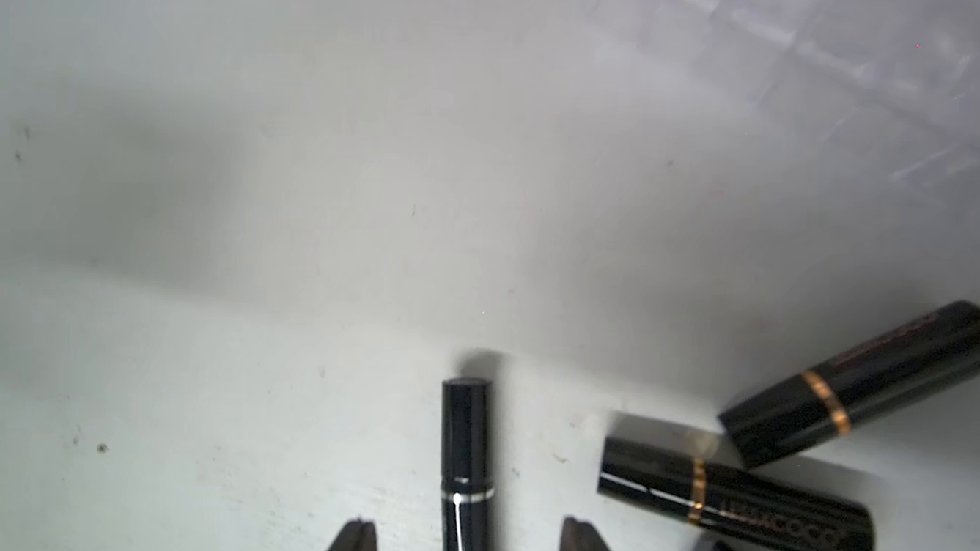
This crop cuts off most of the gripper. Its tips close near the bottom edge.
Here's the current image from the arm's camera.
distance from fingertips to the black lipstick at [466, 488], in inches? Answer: 3.5 in
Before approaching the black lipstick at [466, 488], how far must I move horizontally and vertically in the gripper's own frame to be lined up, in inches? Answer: right: 0.1 in, down: 2.3 in
